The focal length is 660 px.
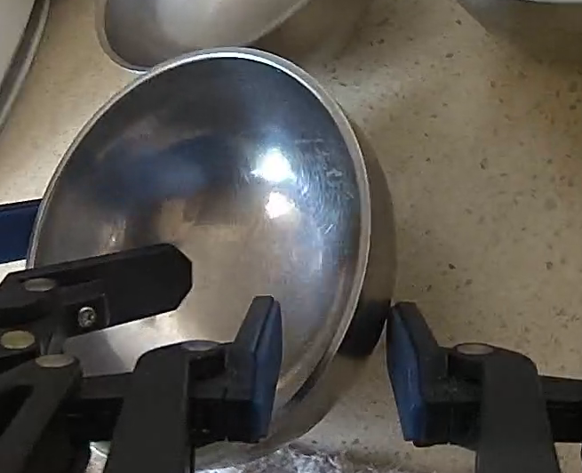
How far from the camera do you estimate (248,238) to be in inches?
7.17

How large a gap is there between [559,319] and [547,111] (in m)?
0.069

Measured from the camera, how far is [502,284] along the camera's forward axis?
0.186 metres

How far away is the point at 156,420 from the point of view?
0.078 m

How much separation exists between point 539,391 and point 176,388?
0.049 meters

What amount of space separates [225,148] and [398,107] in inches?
2.93

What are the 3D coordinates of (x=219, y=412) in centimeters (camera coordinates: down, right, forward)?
(2.7, -1.1, 9.7)

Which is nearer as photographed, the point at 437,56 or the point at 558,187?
the point at 558,187

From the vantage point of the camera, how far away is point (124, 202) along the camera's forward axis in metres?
0.191

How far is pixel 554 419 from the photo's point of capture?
8.9 centimetres

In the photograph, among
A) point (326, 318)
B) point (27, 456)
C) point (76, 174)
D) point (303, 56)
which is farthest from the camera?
point (303, 56)

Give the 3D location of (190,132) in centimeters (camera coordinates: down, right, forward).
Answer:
(-2.9, -2.9, 18.5)

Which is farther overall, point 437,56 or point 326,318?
point 437,56

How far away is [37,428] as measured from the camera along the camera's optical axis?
0.075m

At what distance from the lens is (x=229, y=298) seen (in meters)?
0.181

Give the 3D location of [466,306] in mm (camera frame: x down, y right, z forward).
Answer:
(21, 51, 189)

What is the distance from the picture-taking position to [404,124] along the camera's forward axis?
0.224 meters

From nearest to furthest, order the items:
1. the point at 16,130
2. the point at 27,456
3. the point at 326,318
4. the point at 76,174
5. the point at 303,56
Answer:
the point at 27,456 < the point at 326,318 < the point at 76,174 < the point at 303,56 < the point at 16,130

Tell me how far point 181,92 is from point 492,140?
0.099m

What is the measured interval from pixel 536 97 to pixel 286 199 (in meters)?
0.093

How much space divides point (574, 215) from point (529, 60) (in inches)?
2.36

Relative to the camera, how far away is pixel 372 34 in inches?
9.76

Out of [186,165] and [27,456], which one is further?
[186,165]
